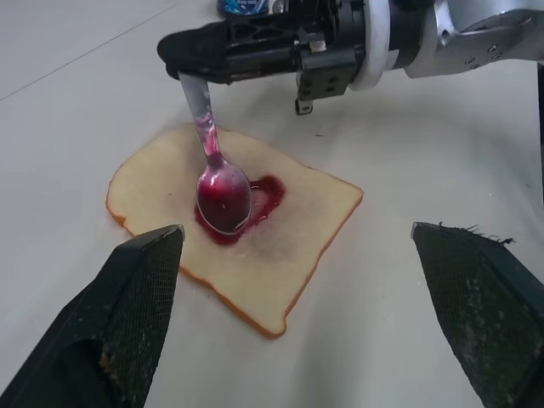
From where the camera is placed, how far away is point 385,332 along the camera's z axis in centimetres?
16.6

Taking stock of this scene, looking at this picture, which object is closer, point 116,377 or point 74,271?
point 116,377

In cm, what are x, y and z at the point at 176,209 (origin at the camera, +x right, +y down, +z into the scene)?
(-5.5, 0.0, 19.4)

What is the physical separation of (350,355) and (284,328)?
0.03 metres

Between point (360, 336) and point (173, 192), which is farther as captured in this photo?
point (173, 192)

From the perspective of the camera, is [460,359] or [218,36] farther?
[218,36]

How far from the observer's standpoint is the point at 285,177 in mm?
214

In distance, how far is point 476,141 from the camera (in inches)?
10.62

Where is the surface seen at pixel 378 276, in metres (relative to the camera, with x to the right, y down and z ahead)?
(0.059, 0.037, 0.185)

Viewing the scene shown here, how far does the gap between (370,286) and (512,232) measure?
111 mm

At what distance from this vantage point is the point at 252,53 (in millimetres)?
167

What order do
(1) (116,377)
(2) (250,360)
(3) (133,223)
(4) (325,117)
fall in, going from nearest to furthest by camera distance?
(1) (116,377)
(2) (250,360)
(3) (133,223)
(4) (325,117)

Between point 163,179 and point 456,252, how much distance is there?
6.77 inches

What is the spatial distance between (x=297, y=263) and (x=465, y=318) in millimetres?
107

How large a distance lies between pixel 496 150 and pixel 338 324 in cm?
20.5

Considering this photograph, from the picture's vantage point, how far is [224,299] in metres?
0.16

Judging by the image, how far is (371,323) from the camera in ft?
0.55

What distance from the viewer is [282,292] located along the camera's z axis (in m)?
0.17

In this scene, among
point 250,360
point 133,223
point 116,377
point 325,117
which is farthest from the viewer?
point 325,117

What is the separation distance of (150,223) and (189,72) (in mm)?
84

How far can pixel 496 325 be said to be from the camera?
66 millimetres

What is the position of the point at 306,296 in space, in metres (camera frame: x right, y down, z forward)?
(0.018, 0.045, 0.174)

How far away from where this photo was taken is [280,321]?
16.0 centimetres
